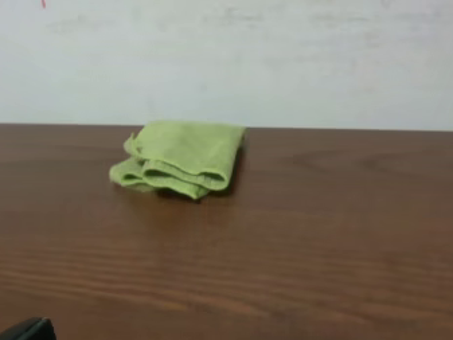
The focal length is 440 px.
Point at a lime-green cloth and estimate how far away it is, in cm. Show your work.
Position in the image: (183, 152)
Endpoints: (124, 148), (232, 164)
Span in pixels = √((232 - 124)² + (164 - 148)²) = 109 px
True span ≈ 12.6 cm
Distance = focal length · true span / span in pixels = 440 · 12.6 / 109 = 50.9 cm
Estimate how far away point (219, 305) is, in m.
0.337
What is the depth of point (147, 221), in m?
0.441
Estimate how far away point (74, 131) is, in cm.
65.6
